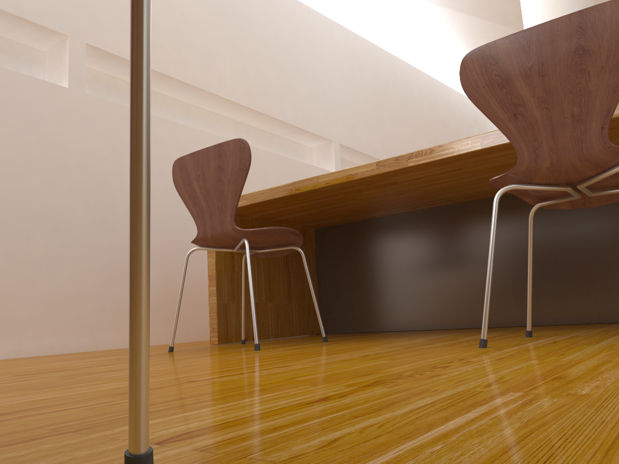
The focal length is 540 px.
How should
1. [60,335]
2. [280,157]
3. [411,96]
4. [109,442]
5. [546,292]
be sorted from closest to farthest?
1. [109,442]
2. [546,292]
3. [60,335]
4. [280,157]
5. [411,96]

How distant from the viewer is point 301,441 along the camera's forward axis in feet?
1.28

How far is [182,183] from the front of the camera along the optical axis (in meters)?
1.93

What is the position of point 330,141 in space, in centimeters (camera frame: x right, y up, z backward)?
(17, 72, -427)

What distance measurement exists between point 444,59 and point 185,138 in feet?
14.5

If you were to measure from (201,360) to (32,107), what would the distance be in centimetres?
164

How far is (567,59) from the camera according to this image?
113 centimetres

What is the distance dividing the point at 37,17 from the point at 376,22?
3.81 meters

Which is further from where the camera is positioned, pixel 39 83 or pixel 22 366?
pixel 39 83

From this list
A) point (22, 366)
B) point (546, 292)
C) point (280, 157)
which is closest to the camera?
point (22, 366)

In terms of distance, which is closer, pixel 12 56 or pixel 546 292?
pixel 546 292

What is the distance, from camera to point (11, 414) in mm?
615

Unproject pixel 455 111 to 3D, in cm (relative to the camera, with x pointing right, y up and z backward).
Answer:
(181, 150, -665)

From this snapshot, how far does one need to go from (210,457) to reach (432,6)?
18.4 ft

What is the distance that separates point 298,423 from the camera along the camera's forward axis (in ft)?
1.50

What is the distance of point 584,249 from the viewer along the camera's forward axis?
6.83 ft

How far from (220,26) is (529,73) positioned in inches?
104

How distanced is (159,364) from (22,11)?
1901 millimetres

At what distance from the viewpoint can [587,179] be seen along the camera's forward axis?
118cm

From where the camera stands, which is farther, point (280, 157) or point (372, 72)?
point (372, 72)

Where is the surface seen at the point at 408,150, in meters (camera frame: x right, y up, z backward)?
(0.99, 0.82, -5.38)

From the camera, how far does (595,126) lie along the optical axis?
1.11 m

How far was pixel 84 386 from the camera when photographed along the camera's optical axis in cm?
87
